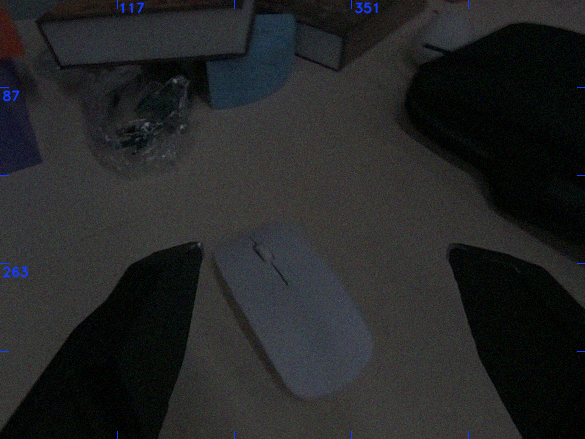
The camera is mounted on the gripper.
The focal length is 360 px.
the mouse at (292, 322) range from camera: 20 centimetres.
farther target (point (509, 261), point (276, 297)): Point (276, 297).
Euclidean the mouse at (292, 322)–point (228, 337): 4 centimetres.
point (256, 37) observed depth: 34 centimetres.
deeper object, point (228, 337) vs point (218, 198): Point (218, 198).
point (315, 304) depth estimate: 21 centimetres.
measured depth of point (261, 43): 34 centimetres.
